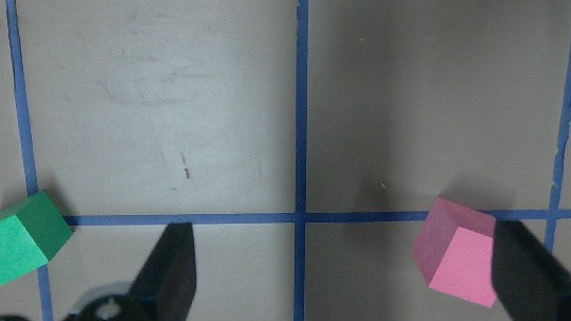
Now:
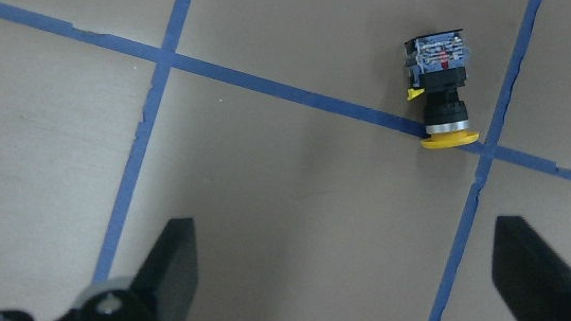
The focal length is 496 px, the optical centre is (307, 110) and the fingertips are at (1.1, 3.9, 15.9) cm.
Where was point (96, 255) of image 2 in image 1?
[294, 119]
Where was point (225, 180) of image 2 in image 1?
[374, 36]
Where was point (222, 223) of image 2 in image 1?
[380, 70]
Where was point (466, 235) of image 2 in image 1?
out of view
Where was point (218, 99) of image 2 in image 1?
out of view
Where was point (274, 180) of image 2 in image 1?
[414, 26]
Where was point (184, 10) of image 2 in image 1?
out of view
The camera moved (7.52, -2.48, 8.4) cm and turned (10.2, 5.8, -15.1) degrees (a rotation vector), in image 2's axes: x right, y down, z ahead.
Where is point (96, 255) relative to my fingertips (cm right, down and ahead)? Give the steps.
Match in image 1: (294, 119)
Lens distortion: small
With the camera's turn undone = (294, 119) rotated by (-10.2, -5.8, 15.1) degrees = (229, 197)
Disparity in x = 229 - 96 = 133 px
Pixels from centre = 229 - 307 = -78 px
Depth = (focal length * move right - pixels from centre * move ahead) / disparity = (496 * 7.52 - (-78) * 8.4) / 133 = (3729.92 - (-655.2)) / 133 = 4385.12 / 133 = 33.0 cm
Right of the camera = (x - centre x) * depth / focal length = (96 - 307) * 33.0 / 496 = -14.0 cm
Down from the camera = (y - centre y) * depth / focal length = (255 - 110) * 33.0 / 496 = 9.6 cm
Offset = (right, down, depth) - fingertips = (-14.0, 9.6, 33.0) - (1.1, 3.9, 15.9) = (-15.1, 5.7, 17.1) cm
Is that point where the fingertips would close? no
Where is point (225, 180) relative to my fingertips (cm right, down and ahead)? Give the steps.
Match in image 1: (374, 36)
Lens distortion: small
With the camera's turn undone = (374, 36) rotated by (-10.2, -5.8, 15.1) degrees = (329, 137)
Disparity in x = 329 - 225 = 104 px
Pixels from centre = 329 - 307 = 22 px
Depth = (focal length * move right - pixels from centre * move ahead) / disparity = (496 * 7.52 - 22 * 8.4) / 104 = (3729.92 - 184.8) / 104 = 3545.12 / 104 = 34.1 cm
Right of the camera = (x - centre x) * depth / focal length = (225 - 307) * 34.1 / 496 = -5.6 cm
Down from the camera = (y - centre y) * depth / focal length = (180 - 110) * 34.1 / 496 = 4.8 cm
Offset = (right, down, depth) - fingertips = (-5.6, 4.8, 34.1) - (1.1, 3.9, 15.9) = (-6.7, 0.9, 18.2) cm
Is that point where the fingertips would close? no
